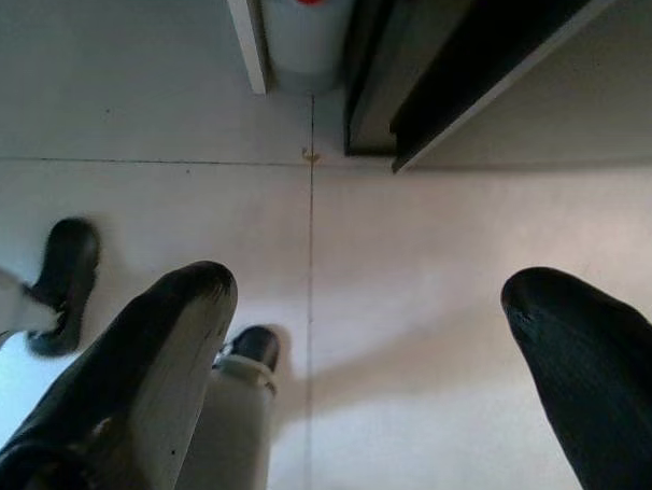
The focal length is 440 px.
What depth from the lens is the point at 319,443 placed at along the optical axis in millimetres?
641

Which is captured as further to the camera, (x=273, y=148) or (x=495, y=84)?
(x=273, y=148)

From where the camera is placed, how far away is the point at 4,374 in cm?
61.1

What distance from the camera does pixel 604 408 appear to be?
0.070m

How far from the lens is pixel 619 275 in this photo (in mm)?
679

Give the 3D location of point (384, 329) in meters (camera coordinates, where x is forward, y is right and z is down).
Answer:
(0.644, 0.087, 0.125)

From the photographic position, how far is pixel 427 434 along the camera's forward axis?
0.652 m

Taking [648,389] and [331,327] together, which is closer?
[648,389]

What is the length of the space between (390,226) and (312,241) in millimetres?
117

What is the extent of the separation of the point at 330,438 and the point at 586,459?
62.0 centimetres

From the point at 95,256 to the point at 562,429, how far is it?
0.635 m

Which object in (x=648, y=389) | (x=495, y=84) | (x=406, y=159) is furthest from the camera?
(x=406, y=159)

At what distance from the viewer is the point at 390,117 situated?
0.464 metres

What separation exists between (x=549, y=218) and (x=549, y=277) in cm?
64.5

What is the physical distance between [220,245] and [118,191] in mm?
159

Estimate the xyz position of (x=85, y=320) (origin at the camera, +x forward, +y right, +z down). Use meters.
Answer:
(0.617, -0.339, 0.106)

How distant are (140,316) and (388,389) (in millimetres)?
622

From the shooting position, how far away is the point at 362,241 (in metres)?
0.639

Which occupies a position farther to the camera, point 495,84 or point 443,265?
point 443,265

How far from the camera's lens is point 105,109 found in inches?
23.97

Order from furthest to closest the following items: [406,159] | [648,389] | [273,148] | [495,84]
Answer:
[273,148]
[406,159]
[495,84]
[648,389]

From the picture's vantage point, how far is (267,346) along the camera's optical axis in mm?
605

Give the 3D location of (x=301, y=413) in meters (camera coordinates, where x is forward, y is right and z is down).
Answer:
(0.639, -0.035, 0.247)
